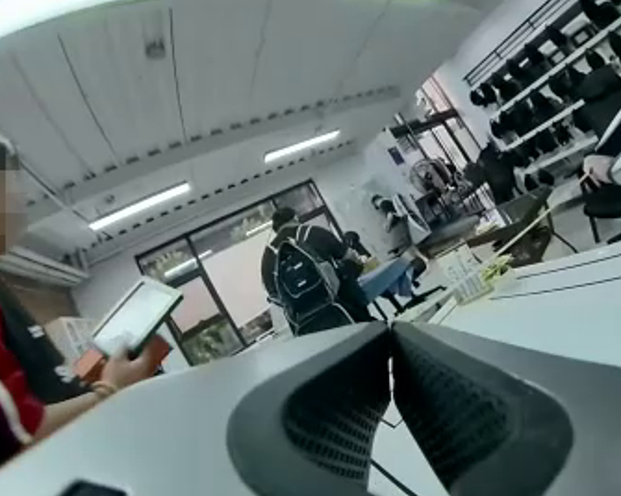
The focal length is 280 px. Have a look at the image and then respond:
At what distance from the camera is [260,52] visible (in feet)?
7.15

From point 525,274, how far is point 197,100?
288.5cm

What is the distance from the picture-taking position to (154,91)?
2.07m

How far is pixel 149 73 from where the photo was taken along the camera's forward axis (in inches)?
73.05

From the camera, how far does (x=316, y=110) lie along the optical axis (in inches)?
142.61

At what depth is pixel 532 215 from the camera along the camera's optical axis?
1.33m

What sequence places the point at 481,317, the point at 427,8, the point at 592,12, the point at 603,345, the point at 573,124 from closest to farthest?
1. the point at 603,345
2. the point at 481,317
3. the point at 592,12
4. the point at 573,124
5. the point at 427,8

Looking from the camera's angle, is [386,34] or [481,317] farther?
[386,34]

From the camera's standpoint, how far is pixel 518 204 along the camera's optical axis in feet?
5.33

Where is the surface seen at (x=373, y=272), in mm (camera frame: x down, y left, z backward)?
(213, -503, -2273)

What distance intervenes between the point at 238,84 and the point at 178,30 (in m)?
0.92

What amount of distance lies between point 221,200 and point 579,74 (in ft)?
17.21

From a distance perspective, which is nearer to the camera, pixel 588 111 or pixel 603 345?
pixel 603 345

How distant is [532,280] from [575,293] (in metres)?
0.14

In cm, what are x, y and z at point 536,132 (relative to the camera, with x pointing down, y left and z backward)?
(-120.1, -243.3, -221.3)

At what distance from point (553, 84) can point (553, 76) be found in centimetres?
8.0

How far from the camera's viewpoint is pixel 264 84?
2.67 m

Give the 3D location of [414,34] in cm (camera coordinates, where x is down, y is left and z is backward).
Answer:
(-271.7, -120.2, -272.0)

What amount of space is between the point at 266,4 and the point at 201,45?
589 millimetres

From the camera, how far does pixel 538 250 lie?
54.81 inches

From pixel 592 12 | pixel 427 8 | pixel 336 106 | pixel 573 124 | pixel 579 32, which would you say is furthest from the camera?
pixel 336 106

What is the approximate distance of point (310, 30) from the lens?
6.965 ft

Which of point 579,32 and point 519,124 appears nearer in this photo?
point 579,32
